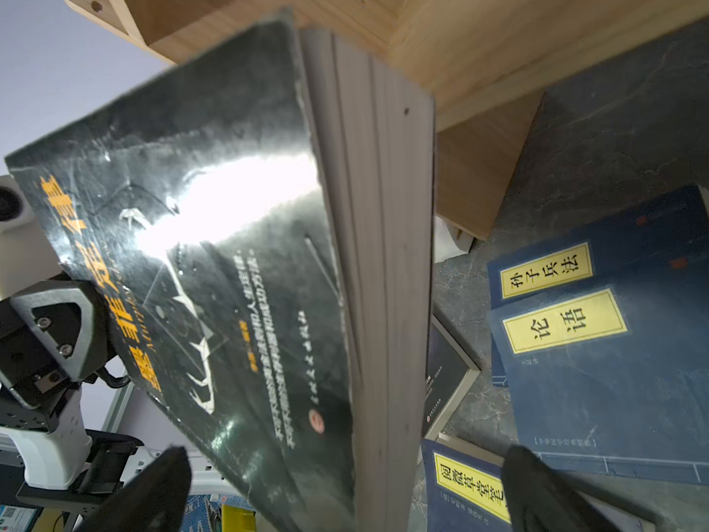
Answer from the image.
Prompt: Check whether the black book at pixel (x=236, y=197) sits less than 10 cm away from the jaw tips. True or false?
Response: true

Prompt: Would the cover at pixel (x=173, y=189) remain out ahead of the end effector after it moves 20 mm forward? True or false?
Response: true

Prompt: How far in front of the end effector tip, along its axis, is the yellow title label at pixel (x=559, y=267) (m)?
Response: ~0.22 m

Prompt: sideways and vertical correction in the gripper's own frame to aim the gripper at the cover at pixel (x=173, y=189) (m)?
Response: left: 0.05 m and up: 0.06 m

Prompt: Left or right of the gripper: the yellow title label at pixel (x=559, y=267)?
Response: right

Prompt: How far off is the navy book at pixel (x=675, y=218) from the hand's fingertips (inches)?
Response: ~12 in

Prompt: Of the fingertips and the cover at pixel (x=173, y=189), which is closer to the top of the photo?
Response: the cover at pixel (x=173, y=189)

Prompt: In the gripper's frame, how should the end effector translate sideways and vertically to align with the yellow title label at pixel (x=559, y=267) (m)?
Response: right: 0.20 m and down: 0.05 m

